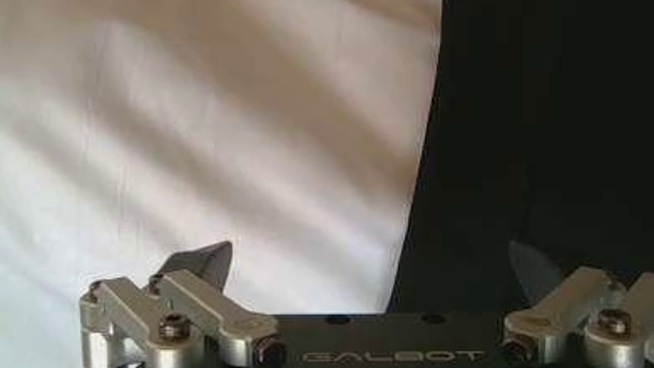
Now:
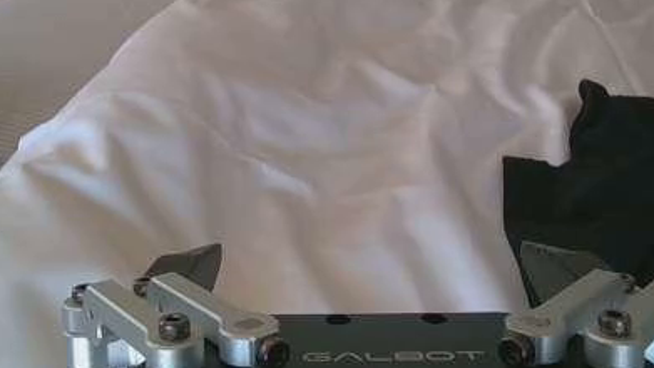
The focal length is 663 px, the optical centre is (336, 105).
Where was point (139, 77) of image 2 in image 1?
out of view
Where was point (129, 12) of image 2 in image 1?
out of view
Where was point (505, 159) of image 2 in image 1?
out of view
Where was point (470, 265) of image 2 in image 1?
out of view
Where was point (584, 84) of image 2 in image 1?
out of view
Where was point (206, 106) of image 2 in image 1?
out of view
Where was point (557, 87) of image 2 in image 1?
out of view
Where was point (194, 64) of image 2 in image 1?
out of view
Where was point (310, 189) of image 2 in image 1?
out of view
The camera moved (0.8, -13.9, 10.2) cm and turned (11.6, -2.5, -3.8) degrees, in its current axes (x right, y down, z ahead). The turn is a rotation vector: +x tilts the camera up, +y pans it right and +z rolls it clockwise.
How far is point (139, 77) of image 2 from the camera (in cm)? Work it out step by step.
Match in image 1: out of view, so can't triangulate
Depth ≈ 45.1 cm
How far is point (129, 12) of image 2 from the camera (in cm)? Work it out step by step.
Match in image 1: out of view, so can't triangulate
Depth ≈ 115.1 cm
